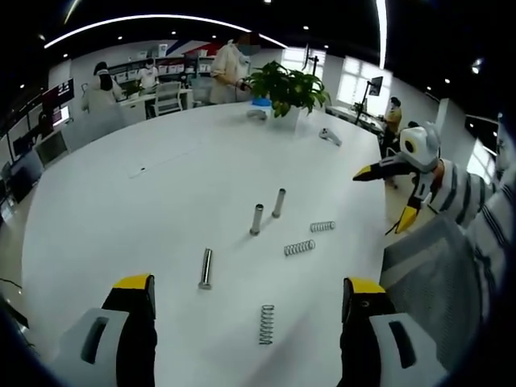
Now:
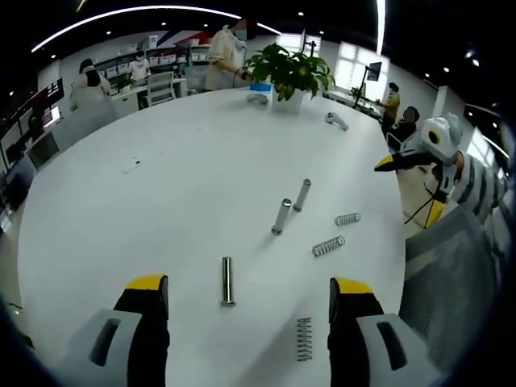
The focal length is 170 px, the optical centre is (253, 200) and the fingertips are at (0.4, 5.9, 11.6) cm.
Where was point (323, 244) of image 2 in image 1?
[293, 246]
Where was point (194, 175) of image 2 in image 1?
[191, 183]
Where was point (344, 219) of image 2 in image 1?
[319, 226]
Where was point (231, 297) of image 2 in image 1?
[208, 280]
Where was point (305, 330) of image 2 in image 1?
[268, 317]
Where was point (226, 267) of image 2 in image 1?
[208, 256]
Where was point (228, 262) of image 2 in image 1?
[209, 253]
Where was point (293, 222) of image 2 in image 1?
[270, 226]
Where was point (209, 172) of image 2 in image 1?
[204, 181]
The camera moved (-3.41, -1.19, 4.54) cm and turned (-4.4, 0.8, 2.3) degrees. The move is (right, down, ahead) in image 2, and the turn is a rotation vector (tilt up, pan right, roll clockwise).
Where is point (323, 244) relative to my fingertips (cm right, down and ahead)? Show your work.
Match in image 1: (293, 246)
Lens distortion: too large to triangulate
Depth by eye ~ 21.7 cm
Right of the camera ~ 9.8 cm
Down from the camera ~ 6.1 cm
Offset = (right, down, depth) - fingertips = (9.8, 6.1, 21.7) - (0.4, 5.9, 11.6) = (9.4, 0.2, 10.1) cm
Between the fingers? no
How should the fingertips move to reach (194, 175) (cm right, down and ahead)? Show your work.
Match in image 1: (191, 183)
Lens distortion: small
With the camera's turn undone = (191, 183) rotated by (4.4, -0.8, -2.3) degrees = (187, 172)
Parallax in x = 187 - 194 = -7 px, too small to triangulate
Depth by eye ~ 31.3 cm
Right of the camera ~ -11.2 cm
Down from the camera ~ -4.9 cm
Offset = (right, down, depth) - fingertips = (-11.2, -4.9, 31.3) - (0.4, 5.9, 11.6) = (-11.6, -10.8, 19.7) cm
Between the fingers? no
